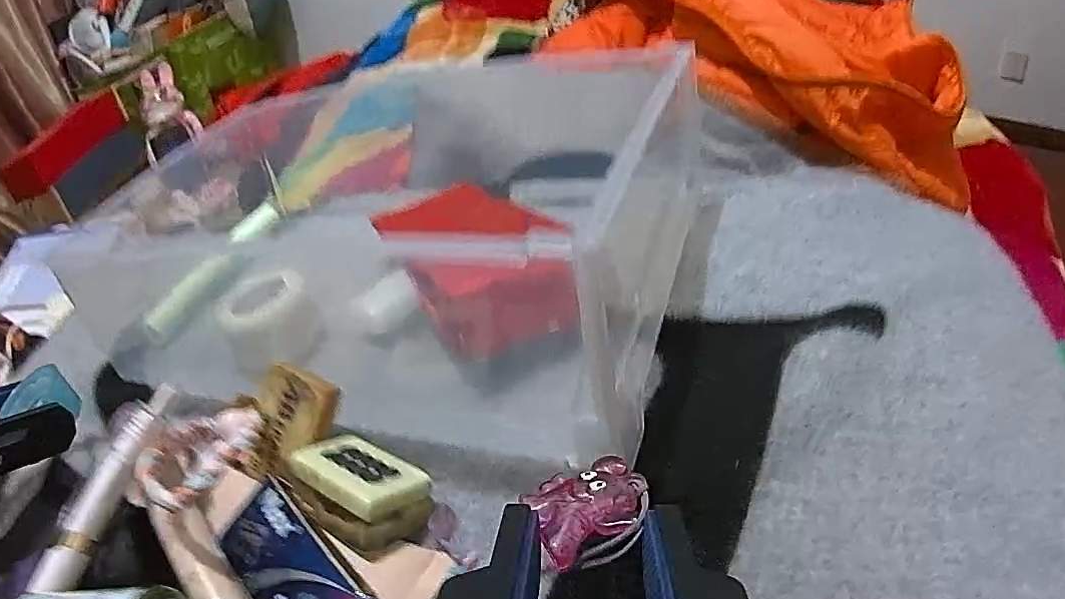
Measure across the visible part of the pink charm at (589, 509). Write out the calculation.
True size ≈ 2.0 cm
Edges: (577, 474), (607, 560)
Size in the image = √((607 - 577)² + (560 - 474)²) = 91 px
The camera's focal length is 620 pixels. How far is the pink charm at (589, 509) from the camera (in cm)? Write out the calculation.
Depth = focal length · true size / size in the image = 620 · 2.0 / 91 = 13.6 cm
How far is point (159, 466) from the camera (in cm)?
14.1
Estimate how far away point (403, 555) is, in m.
0.15
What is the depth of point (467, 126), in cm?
27.7
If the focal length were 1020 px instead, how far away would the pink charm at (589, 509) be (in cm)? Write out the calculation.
Depth = focal length · true size / size in the image = 1020 · 2.0 / 91 = 22.4 cm
